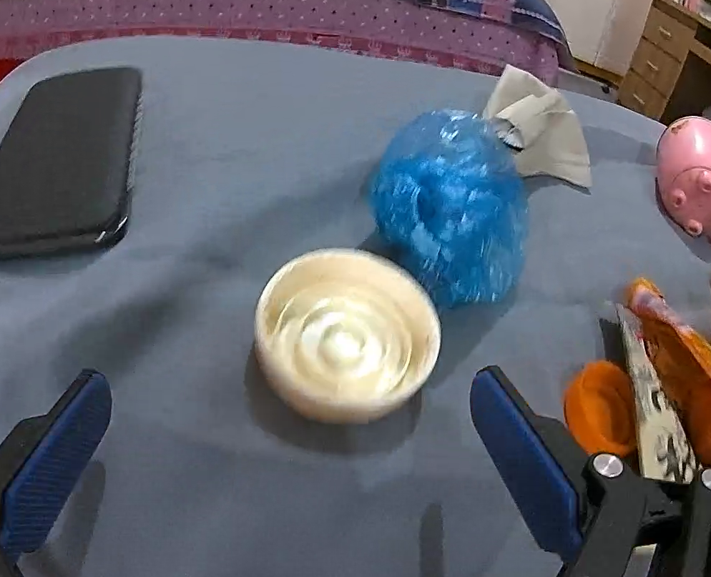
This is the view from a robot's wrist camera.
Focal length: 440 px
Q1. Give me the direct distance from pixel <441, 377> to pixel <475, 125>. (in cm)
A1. 9.9

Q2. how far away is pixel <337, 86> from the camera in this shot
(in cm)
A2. 27.8

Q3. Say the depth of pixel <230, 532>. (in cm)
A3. 10.8

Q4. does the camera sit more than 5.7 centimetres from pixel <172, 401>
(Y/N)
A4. Y

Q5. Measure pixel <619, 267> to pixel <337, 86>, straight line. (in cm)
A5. 21.4

